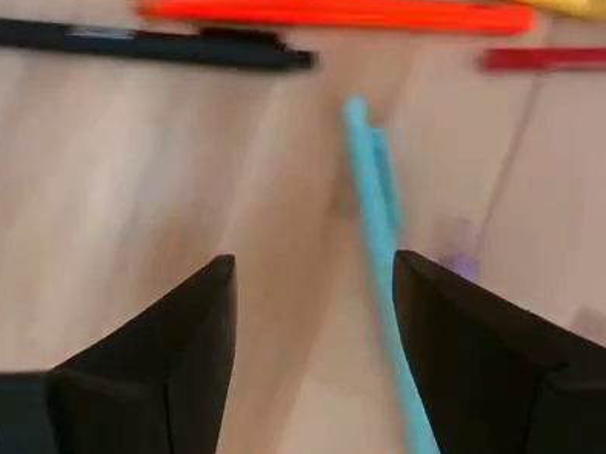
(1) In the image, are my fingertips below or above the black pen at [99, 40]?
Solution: below
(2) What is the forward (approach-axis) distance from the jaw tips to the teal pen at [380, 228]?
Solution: about 6.4 centimetres
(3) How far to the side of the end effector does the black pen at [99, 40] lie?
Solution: 6.8 centimetres to the left
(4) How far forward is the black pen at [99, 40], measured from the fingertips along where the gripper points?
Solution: about 8.3 centimetres
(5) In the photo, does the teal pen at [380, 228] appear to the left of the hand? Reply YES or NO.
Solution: NO
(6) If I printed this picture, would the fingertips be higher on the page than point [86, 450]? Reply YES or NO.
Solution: YES
